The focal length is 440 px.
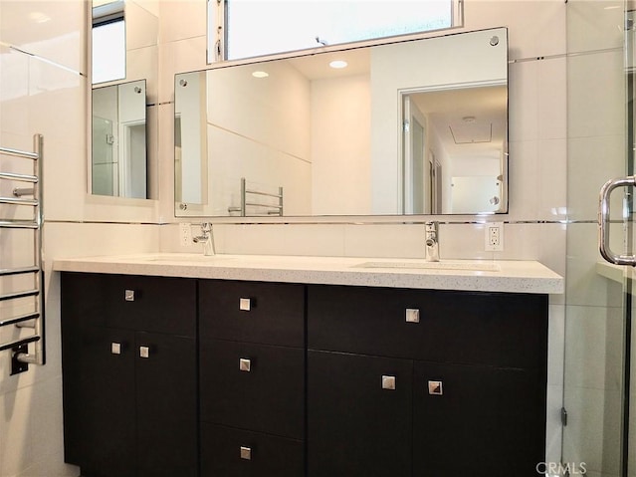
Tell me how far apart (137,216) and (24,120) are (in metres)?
0.70

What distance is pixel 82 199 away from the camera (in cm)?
199

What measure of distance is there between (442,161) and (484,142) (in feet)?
0.59

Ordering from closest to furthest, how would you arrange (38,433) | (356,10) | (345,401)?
1. (345,401)
2. (38,433)
3. (356,10)

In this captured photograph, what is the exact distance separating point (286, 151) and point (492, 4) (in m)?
1.08

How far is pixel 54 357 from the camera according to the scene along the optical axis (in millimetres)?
1849

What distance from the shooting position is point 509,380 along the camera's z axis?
1.28m

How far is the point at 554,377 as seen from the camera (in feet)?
5.70

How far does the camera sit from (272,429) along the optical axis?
153 cm

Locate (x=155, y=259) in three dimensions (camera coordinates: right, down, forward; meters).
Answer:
(-0.74, 0.09, 2.01)

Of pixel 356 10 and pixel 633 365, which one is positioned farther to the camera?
pixel 356 10

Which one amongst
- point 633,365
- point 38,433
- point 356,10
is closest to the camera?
point 633,365

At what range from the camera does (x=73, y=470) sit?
189 centimetres

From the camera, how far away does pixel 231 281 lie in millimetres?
1595

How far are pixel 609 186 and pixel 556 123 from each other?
754 mm

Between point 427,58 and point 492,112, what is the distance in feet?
1.19

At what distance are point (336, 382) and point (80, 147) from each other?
153cm

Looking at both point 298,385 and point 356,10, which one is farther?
point 356,10

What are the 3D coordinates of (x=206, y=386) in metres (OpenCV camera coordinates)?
(-0.41, 0.54, 1.62)

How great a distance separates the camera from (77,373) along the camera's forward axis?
1.86m

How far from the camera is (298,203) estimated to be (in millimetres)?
2121

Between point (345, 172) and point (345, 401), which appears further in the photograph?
point (345, 172)

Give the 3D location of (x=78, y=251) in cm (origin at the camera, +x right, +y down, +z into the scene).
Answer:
(-106, 6, 196)
